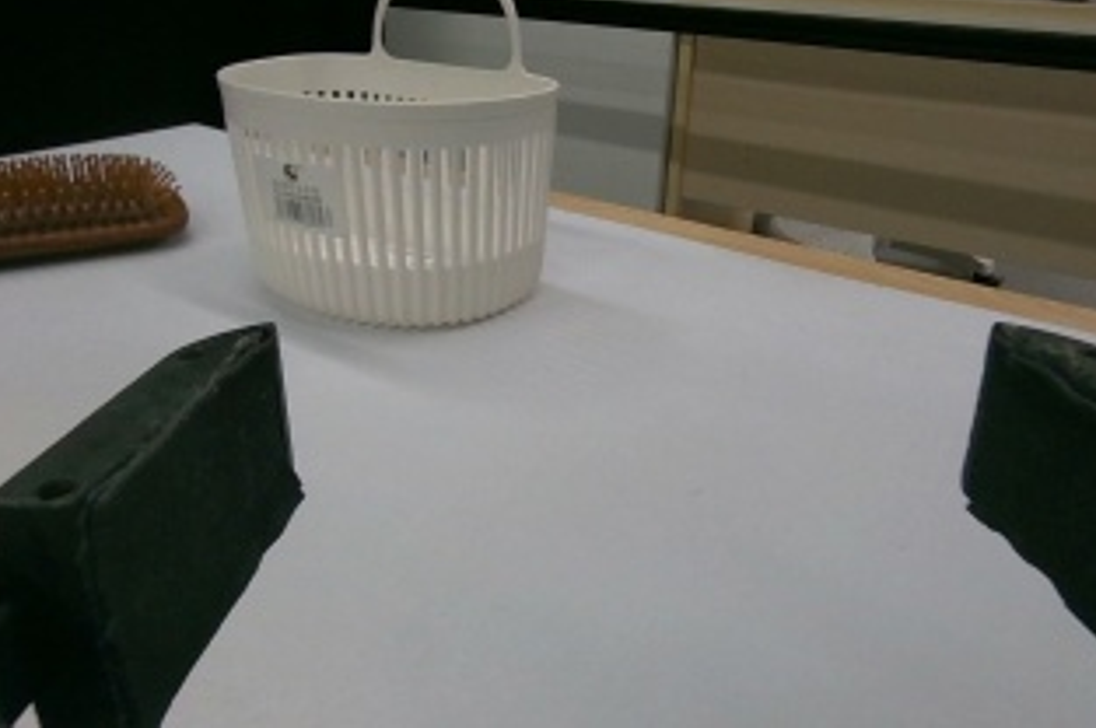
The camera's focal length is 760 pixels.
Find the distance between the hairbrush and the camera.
The hairbrush lies at roughly 39.8 centimetres from the camera.
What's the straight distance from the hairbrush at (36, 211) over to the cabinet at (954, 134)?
The estimated distance from the cabinet to the hairbrush is 131.9 centimetres.
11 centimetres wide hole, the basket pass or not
No
